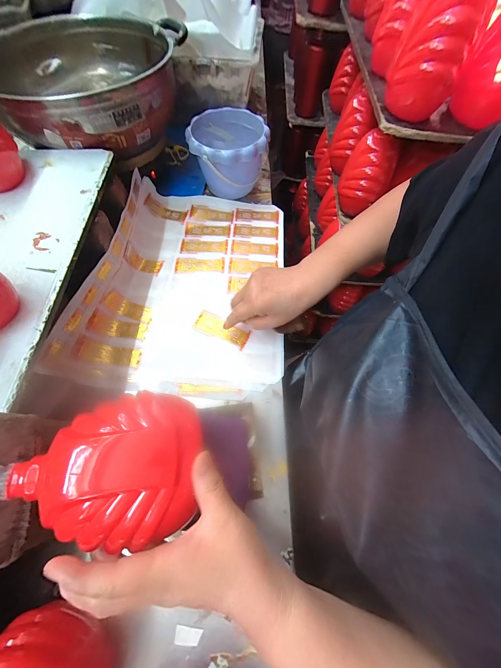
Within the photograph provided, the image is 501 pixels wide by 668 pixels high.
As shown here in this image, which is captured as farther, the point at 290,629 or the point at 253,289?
the point at 253,289

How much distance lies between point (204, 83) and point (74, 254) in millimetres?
587

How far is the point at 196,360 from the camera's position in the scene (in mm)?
389

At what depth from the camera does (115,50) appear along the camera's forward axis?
1.719 ft

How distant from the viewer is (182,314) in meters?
0.42

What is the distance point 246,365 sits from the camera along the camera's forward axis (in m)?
0.39

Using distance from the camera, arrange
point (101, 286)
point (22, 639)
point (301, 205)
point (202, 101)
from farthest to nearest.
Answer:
point (301, 205) > point (202, 101) > point (101, 286) > point (22, 639)

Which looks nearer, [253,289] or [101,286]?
[253,289]

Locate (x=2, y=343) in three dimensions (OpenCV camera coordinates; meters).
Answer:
(-0.265, 0.010, 0.261)

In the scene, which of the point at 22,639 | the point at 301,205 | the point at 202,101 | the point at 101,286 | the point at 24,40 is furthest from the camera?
the point at 301,205

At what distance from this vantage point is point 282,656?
0.18 meters

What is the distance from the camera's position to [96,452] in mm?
197

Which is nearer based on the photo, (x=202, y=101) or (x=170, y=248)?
(x=170, y=248)

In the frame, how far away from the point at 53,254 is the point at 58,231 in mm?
39

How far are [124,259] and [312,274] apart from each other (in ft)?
1.07

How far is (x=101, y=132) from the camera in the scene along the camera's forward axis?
0.39 m

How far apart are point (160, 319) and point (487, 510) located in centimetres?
42.3

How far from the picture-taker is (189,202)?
0.53 meters

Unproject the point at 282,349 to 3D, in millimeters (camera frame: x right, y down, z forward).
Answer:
(53, 26, 399)

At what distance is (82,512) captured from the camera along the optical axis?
188 millimetres

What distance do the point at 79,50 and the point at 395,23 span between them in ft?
1.96

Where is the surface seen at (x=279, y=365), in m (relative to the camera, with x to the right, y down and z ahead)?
(0.046, 0.050, 0.389)

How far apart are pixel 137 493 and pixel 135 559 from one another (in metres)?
0.04
